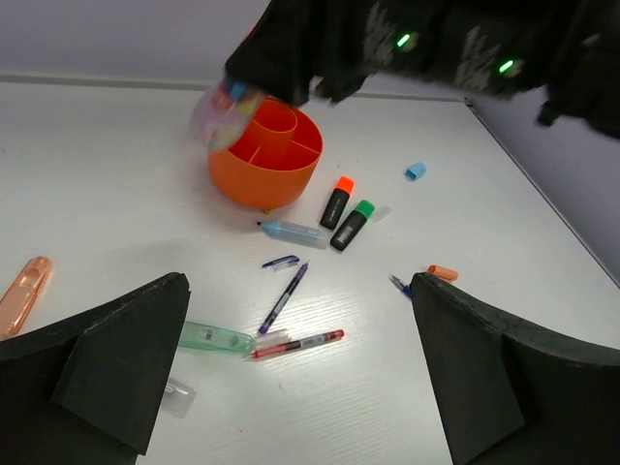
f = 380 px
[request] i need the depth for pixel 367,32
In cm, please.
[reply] ~21.9 centimetres
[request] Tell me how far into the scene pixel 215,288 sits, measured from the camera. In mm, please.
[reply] ~445 millimetres
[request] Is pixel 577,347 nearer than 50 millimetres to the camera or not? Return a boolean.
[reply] false
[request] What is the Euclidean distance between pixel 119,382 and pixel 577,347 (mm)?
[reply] ~108 millimetres
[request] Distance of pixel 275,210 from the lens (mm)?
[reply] ~545 millimetres
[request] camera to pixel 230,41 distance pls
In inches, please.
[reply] ~25.4 inches
